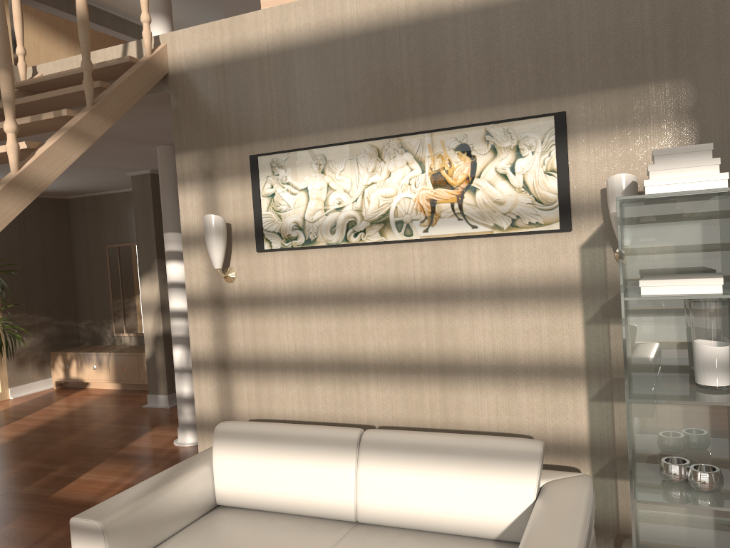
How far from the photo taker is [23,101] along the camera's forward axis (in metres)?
3.24

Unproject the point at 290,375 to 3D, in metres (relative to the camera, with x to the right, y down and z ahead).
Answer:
(-0.38, 0.51, 3.20)

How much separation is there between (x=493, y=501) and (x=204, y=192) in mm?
2093

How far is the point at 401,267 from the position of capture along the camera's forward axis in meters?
2.93

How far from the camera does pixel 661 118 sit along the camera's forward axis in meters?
2.46

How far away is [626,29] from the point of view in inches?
97.8

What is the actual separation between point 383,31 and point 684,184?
60.9 inches

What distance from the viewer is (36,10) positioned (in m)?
5.07

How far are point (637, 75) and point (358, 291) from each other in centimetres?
150

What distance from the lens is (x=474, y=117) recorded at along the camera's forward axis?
2746 millimetres

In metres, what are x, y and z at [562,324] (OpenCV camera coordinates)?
(0.83, 0.21, 2.66)

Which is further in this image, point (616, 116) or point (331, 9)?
point (331, 9)

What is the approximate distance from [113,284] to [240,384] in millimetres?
5354

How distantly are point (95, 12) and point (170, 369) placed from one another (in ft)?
17.9

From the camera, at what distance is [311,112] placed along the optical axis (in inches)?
120

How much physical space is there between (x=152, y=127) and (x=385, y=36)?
209cm

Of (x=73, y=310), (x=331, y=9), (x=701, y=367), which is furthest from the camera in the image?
(x=73, y=310)

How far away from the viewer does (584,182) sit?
259 centimetres

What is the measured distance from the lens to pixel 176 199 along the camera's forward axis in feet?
16.5

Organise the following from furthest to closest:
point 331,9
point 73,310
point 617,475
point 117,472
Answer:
point 73,310 → point 117,472 → point 331,9 → point 617,475

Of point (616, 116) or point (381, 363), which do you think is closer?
point (616, 116)

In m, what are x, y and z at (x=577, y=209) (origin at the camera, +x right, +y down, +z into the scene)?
(0.88, -0.27, 2.60)

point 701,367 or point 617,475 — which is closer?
point 701,367
